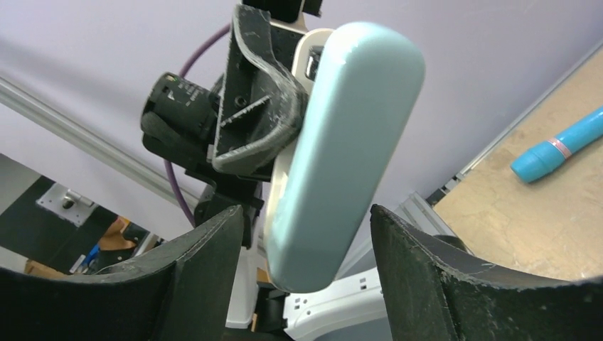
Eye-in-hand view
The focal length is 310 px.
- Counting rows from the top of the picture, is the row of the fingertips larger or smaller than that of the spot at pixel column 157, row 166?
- Larger
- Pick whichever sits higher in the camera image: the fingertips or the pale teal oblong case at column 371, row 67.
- The pale teal oblong case at column 371, row 67
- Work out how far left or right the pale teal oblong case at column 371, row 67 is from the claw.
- Right 0.020 m
